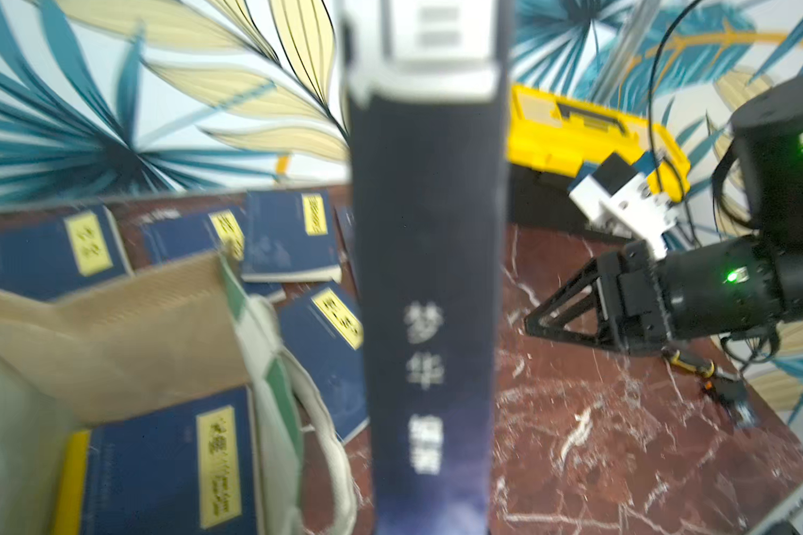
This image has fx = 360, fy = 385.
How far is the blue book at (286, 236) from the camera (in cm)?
51.1
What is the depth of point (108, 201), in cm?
53.0
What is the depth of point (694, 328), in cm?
23.7
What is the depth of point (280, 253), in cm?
51.3
